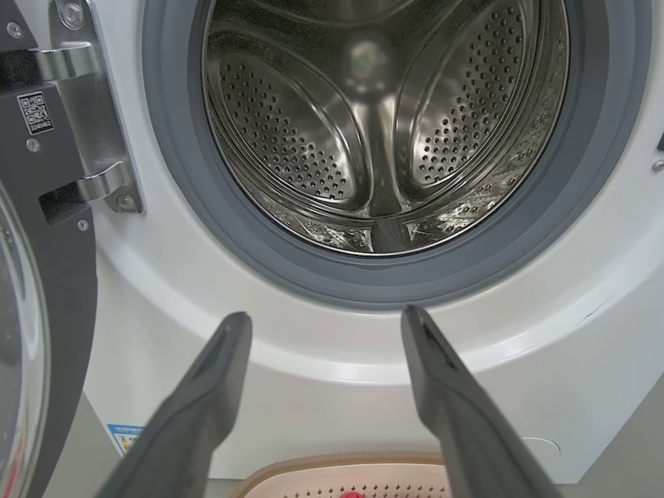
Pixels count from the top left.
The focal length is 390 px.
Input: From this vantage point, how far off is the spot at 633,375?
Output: 34.8 cm
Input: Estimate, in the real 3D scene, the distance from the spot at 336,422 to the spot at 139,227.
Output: 26.3 cm
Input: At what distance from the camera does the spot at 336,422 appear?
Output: 39.1 cm
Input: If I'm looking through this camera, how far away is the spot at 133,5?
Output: 21.2 cm
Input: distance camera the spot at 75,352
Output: 24.2 cm
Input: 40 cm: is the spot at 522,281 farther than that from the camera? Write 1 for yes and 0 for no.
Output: 0
